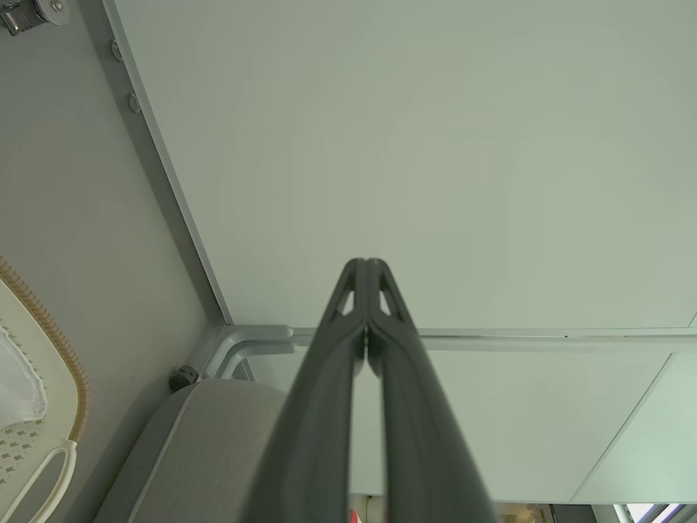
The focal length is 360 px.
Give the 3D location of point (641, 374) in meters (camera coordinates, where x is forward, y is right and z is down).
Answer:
(0.926, 0.794, 0.307)

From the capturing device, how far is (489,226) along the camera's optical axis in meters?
0.705

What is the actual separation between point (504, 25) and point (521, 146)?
0.636 ft

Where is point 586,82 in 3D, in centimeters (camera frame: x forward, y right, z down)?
(52.2, 37.0, -27.8)

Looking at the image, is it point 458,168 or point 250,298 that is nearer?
point 458,168

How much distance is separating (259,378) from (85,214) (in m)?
0.706

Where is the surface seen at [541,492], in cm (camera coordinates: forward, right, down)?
(139.9, 77.8, 93.1)

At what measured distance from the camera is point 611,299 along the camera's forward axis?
78.2cm

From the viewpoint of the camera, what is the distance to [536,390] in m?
1.010

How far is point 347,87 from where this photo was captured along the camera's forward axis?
57.4 cm

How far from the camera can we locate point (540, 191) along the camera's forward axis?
64.2 cm

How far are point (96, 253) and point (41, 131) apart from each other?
21.0 cm

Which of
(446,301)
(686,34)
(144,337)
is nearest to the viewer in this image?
(686,34)

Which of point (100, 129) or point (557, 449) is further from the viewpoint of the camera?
point (557, 449)

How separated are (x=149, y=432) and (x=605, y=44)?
99.8cm

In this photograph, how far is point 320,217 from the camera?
73.2 cm

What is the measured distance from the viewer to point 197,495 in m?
0.552

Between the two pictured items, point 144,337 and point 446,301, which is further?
point 446,301

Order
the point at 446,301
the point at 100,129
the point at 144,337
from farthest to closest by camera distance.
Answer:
the point at 446,301
the point at 144,337
the point at 100,129

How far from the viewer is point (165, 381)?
80.6 centimetres

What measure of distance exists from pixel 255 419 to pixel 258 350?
1.172 ft

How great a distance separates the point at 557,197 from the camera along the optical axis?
2.117ft

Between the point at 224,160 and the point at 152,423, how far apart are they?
520 millimetres
